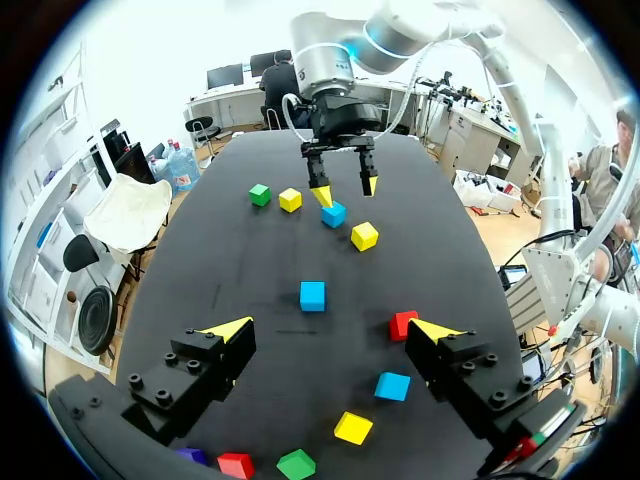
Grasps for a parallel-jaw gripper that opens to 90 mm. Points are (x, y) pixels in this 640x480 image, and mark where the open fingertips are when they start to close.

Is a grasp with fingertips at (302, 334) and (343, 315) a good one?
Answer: No

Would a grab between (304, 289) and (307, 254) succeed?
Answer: No

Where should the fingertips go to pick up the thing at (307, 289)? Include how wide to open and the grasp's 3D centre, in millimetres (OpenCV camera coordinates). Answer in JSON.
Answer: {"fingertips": [[294, 299], [331, 300]], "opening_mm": 50, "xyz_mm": [-23, 74, 277]}

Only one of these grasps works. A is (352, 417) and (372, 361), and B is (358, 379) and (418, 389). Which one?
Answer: B

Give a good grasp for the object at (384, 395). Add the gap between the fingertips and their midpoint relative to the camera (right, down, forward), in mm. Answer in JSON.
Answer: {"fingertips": [[368, 382], [408, 391]], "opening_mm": 54, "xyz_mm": [71, 171, 203]}

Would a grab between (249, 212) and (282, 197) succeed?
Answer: No

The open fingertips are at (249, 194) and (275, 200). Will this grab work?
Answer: Yes

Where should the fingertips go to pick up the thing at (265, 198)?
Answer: [[245, 206], [277, 191]]

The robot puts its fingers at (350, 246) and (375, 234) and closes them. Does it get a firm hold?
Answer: Yes

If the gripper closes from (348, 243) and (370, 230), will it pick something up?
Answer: Yes

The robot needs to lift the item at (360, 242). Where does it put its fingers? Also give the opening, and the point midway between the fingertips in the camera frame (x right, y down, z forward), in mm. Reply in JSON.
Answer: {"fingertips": [[348, 230], [367, 256]], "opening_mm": 59, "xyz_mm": [45, -3, 341]}

